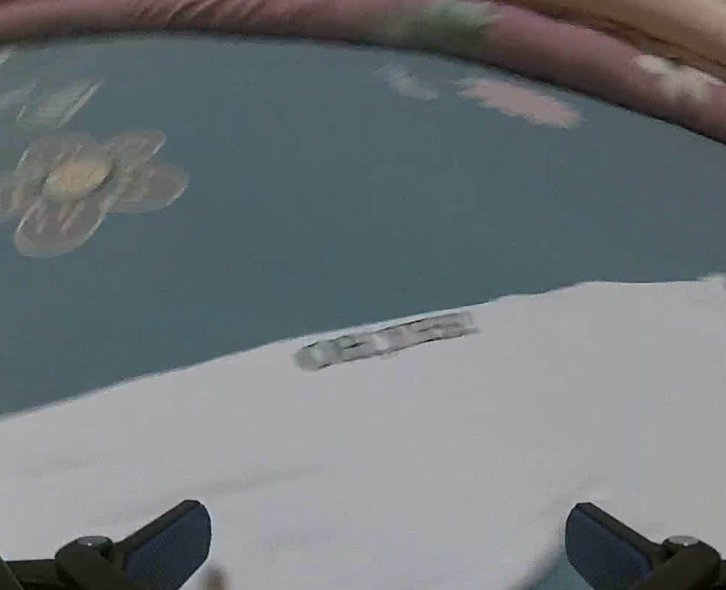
depth from camera for the surface at (362,244)
(in millimetres) Return JSON.
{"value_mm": 321}
Please tell me whether the surface at (530,198) or the surface at (471,304) is farther from the camera. Return JSON.
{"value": "surface at (530,198)"}
Which is farther out, the sleeve at (102,470) or the surface at (533,17)? Return JSON.
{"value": "surface at (533,17)"}
